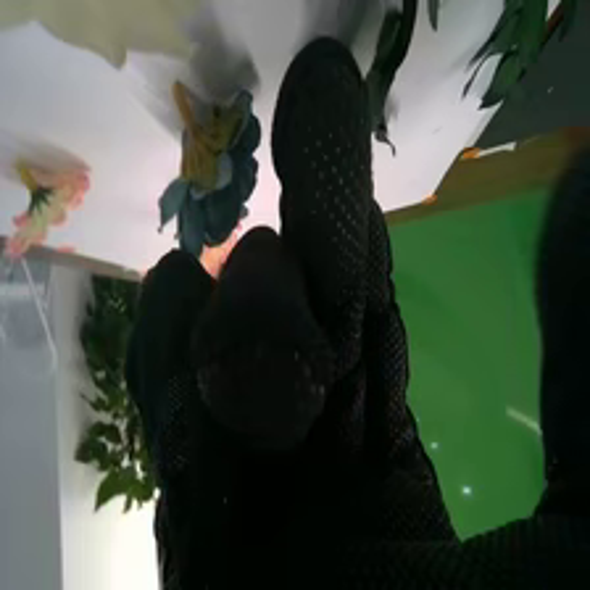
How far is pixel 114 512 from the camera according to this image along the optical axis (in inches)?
120.15

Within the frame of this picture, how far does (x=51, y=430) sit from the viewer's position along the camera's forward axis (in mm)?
2549

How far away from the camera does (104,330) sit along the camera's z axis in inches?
107.99

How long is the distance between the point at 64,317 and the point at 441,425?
2.988 m

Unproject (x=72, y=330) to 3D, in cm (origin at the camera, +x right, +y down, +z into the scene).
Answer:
(-202.9, 19.1, 265.4)

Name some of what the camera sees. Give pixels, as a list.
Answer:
- pink flower (51, 204)
- blue flower (219, 177)

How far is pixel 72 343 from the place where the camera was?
104.37 inches

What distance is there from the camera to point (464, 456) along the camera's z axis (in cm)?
114.4

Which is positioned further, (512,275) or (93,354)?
(93,354)

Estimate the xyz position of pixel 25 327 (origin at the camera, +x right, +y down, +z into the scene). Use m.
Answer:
(-2.364, 0.171, 2.556)

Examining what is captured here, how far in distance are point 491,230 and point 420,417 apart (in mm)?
497

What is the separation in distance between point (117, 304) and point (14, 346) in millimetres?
816

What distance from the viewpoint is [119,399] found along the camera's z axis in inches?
109.34

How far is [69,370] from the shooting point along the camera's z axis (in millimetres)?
2630

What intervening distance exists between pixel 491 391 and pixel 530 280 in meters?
0.281

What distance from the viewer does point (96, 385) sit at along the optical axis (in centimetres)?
273.9

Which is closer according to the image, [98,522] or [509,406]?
[509,406]
